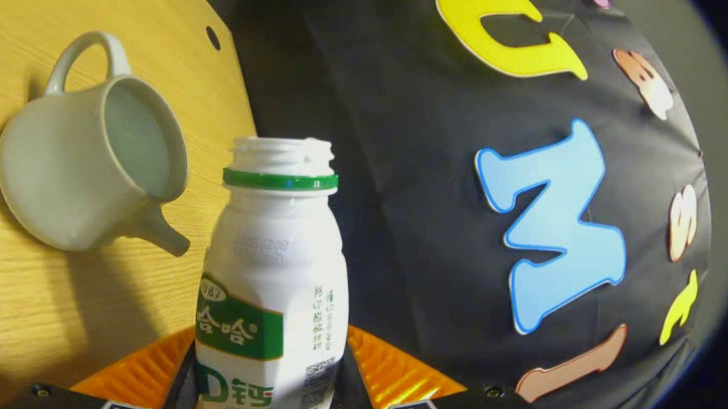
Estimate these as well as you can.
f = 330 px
- For the log: distance between the surface at column 501, row 25 and the pale teapot at column 87, row 169? Use cm.
- Best guess: 71 cm.
- The pale teapot at column 87, row 169 and the surface at column 501, row 25: which of them is farther from the lens?
- It's the surface at column 501, row 25.
- nearer the camera? the surface at column 198, row 334 or the surface at column 464, row 302
- The surface at column 198, row 334, by the look of it.
- depth from camera for the surface at column 88, row 73
Use cm.
- About 13 cm from the camera.
- Between the surface at column 453, row 41 and the surface at column 279, row 214, which is further from where the shot was taken?
- The surface at column 453, row 41, it's more distant.
- distance from camera to the surface at column 368, row 178? Use cm.
- 51 cm from the camera.
- how far between the surface at column 88, row 73 and the surface at column 464, row 302
Use cm.
- Close to 56 cm.
